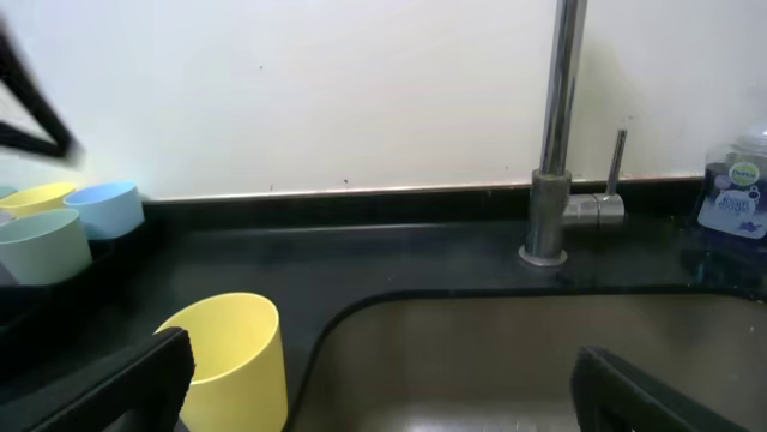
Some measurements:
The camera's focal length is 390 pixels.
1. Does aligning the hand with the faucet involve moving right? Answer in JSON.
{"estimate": true}
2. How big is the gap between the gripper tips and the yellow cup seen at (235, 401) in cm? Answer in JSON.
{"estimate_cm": 14.9}
